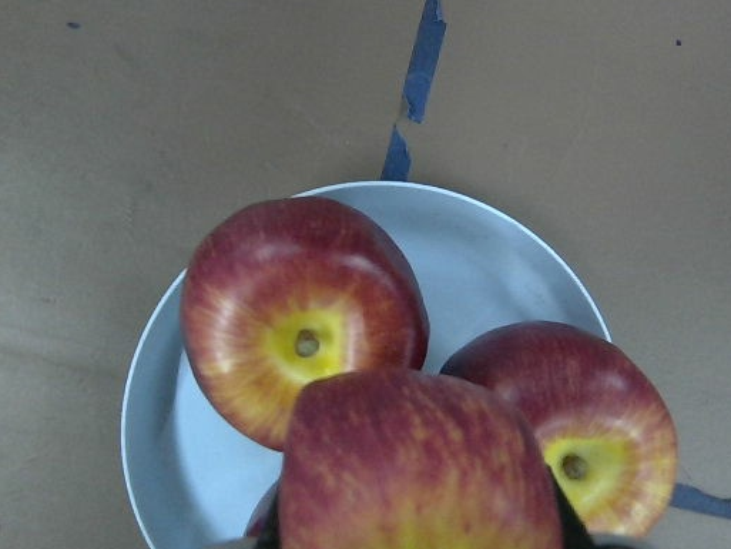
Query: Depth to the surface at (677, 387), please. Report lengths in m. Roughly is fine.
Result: 0.26 m
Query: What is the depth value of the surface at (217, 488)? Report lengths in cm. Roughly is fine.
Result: 25 cm
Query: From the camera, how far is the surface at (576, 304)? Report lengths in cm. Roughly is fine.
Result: 24 cm
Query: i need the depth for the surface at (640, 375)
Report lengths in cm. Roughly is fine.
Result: 20 cm
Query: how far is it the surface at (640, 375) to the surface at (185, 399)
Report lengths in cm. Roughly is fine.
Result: 16 cm
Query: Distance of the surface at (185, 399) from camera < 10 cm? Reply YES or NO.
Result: NO
